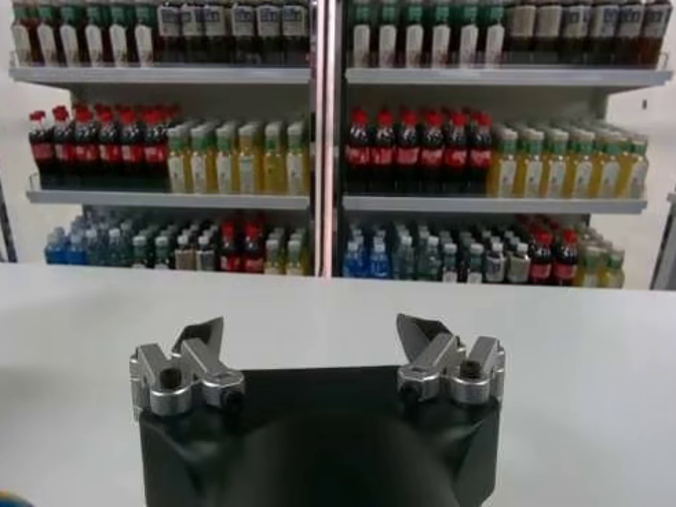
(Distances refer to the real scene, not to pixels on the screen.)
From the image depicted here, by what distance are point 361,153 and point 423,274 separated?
1.370ft

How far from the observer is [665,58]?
1256mm

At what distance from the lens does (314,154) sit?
1256 millimetres

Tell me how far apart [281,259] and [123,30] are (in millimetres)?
800

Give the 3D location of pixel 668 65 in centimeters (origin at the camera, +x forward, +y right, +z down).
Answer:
(126.6, 90.7, -51.7)

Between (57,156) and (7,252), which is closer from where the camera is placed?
(57,156)

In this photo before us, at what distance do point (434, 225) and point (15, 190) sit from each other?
1961mm

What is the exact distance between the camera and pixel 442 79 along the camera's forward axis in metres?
1.262

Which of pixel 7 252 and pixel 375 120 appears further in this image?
pixel 7 252

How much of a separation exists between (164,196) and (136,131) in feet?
0.677

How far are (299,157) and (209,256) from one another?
42.0 cm

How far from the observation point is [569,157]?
1304 millimetres

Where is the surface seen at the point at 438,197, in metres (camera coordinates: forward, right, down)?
(1.342, 0.295, -0.164)

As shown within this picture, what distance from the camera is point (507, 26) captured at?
1.255 m

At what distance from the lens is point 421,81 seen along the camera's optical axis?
4.155 feet

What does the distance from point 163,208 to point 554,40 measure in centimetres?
135.6

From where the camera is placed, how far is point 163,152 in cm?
134.4

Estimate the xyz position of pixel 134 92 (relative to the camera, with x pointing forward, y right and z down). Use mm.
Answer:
(1552, -716, -563)

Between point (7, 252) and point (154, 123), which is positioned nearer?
point (154, 123)

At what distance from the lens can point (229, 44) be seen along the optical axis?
128.7 centimetres

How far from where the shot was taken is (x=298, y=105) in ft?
5.143
